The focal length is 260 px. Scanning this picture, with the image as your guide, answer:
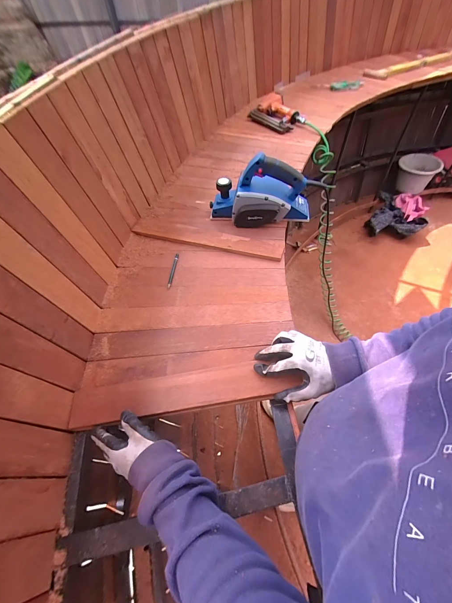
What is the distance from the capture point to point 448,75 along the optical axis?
1312 mm

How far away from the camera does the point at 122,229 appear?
697 millimetres

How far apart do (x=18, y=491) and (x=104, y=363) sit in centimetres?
22.0

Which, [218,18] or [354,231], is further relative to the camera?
[354,231]

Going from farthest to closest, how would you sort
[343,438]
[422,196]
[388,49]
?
[422,196] → [388,49] → [343,438]

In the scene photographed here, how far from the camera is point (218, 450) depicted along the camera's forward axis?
1113 millimetres

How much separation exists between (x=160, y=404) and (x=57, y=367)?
19.1cm

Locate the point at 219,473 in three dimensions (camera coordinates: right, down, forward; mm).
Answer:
(-26, 746, 1069)

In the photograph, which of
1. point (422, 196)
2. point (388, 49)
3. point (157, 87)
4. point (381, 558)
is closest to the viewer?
point (381, 558)

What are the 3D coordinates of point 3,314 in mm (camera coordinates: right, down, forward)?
(-321, 20, 374)

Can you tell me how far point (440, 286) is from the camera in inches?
60.22

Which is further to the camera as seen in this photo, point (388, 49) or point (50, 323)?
point (388, 49)

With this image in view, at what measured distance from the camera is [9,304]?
38.6 centimetres

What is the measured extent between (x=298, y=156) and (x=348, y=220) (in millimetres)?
1174

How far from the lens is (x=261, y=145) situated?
100.3 centimetres

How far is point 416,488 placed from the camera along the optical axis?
15.4 centimetres

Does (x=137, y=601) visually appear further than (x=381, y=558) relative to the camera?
Yes

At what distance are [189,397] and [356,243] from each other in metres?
1.769

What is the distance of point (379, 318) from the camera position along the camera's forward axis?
57.85 inches

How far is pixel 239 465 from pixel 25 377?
3.175 feet

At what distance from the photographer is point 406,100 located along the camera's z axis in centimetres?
162.2

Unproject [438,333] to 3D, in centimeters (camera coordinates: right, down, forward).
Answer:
(20.1, 3.1, 23.7)

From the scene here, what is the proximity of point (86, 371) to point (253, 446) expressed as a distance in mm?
878
